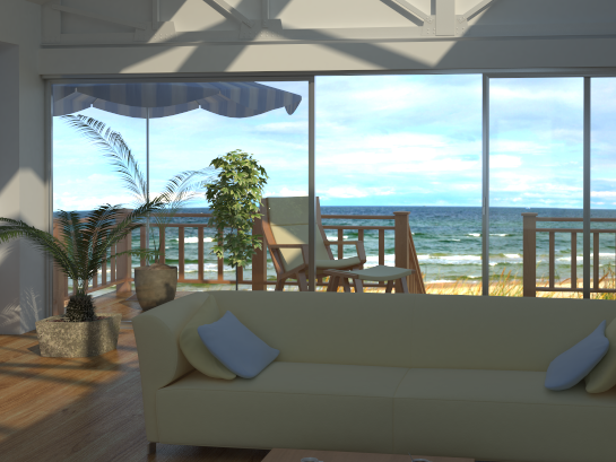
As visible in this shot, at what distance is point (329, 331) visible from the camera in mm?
5087

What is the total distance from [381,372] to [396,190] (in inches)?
369

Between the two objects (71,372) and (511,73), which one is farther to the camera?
(511,73)

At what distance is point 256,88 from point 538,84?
2143mm

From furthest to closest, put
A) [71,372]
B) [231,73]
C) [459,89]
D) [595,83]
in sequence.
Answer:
[459,89]
[231,73]
[595,83]
[71,372]

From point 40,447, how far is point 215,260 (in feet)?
10.4

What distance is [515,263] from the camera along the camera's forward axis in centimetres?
730

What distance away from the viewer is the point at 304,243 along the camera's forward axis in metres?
7.70

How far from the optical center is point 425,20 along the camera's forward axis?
287 inches

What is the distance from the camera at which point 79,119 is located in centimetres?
804

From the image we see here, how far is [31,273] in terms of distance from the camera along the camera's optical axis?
795cm

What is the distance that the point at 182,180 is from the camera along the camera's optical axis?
25.9 ft

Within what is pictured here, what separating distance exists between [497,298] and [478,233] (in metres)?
8.96

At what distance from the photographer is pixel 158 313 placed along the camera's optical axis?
4.71 m

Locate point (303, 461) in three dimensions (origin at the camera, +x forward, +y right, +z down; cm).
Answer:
(374, -1, 84)

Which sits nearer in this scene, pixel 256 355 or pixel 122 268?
pixel 256 355

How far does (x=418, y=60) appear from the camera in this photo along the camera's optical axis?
7.27 metres

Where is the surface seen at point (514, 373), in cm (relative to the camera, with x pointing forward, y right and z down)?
(468, 96, 66)

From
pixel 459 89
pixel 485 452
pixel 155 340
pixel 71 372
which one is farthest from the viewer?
pixel 459 89

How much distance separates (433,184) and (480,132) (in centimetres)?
98

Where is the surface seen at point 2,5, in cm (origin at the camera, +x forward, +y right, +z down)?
(740, -224, -166)

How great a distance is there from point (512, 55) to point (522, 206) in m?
1.10

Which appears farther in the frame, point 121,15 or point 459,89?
point 459,89
